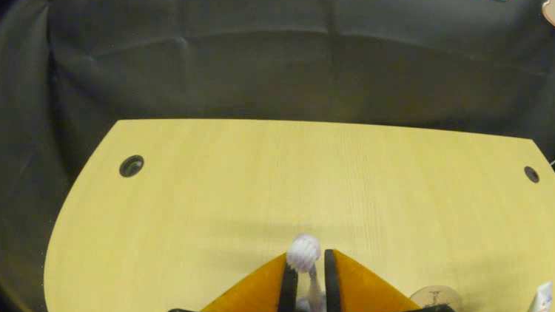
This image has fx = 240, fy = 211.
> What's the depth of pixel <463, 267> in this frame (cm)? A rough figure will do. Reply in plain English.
Its depth is about 23 centimeters.
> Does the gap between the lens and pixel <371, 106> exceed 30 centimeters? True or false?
True.
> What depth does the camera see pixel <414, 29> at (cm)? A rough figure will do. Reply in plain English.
Estimated at 34 centimeters.
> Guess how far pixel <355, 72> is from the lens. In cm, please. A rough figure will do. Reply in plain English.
Estimated at 44 centimeters.
